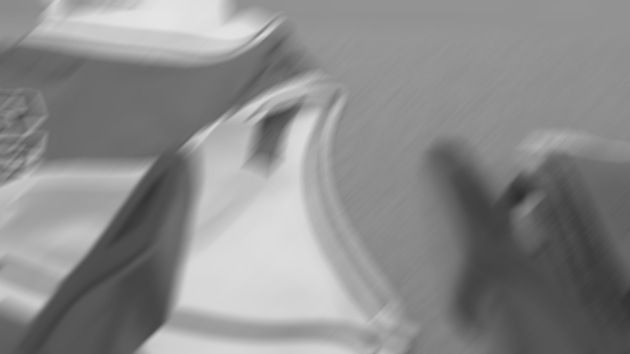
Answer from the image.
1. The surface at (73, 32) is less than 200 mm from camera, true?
Nope.
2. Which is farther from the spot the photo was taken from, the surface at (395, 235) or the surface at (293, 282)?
The surface at (395, 235).
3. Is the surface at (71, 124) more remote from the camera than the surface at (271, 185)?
Yep.
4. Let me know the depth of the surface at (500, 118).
Approx. 295 mm.
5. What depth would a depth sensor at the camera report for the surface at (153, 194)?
Approx. 95 mm.
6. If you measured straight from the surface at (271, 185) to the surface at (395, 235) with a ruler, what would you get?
Approx. 54 mm.
